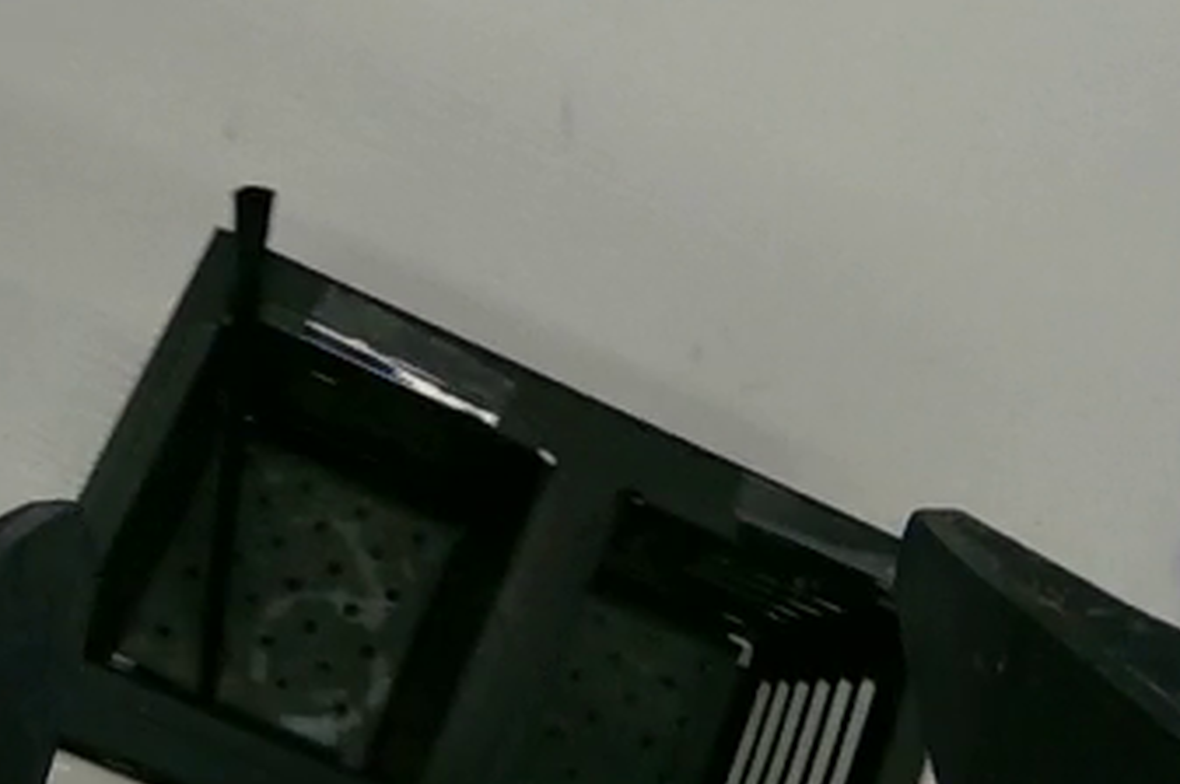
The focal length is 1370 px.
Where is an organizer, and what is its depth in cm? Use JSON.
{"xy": [540, 666], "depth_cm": 27.9}
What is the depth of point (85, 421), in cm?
39.5
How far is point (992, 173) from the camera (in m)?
0.48
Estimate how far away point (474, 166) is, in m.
0.44
